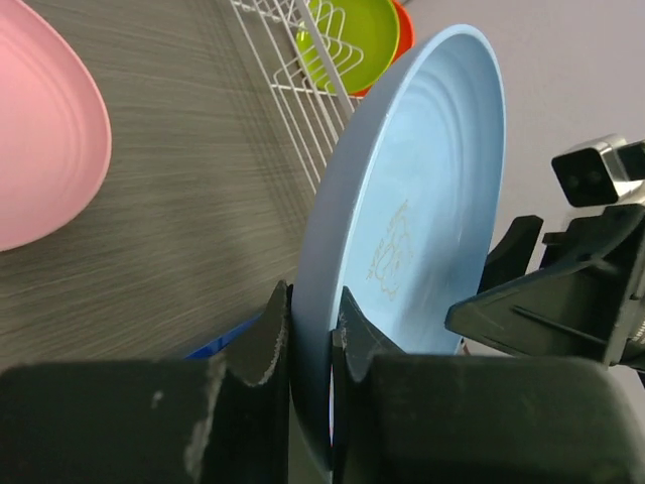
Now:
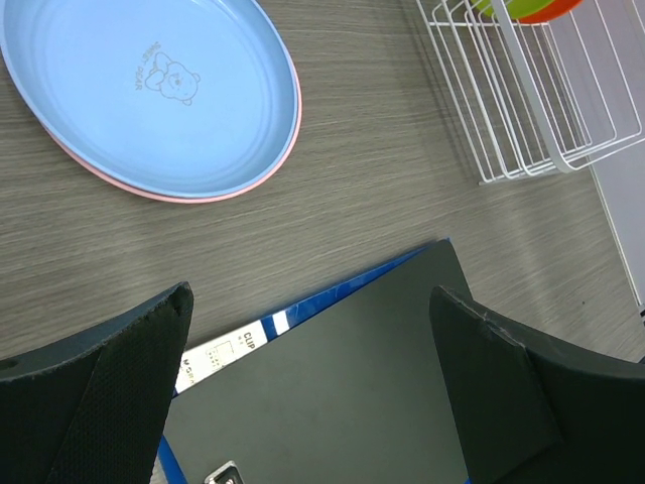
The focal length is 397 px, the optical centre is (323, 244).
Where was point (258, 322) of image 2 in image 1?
hidden
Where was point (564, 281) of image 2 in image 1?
hidden
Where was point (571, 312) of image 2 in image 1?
hidden
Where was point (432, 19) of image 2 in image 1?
[274, 82]
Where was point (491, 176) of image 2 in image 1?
hidden
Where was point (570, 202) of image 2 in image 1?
hidden
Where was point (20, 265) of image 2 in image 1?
out of view
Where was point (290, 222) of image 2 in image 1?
[128, 284]
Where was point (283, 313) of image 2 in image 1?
hidden
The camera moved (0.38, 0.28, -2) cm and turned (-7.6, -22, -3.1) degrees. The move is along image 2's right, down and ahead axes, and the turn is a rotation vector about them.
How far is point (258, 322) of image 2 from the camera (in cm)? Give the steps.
Same point in image 1: hidden, so can't triangulate
Estimated depth ≈ 29.7 cm
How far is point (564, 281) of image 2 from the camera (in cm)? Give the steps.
Same point in image 1: hidden, so can't triangulate
Estimated depth ≈ 52.1 cm
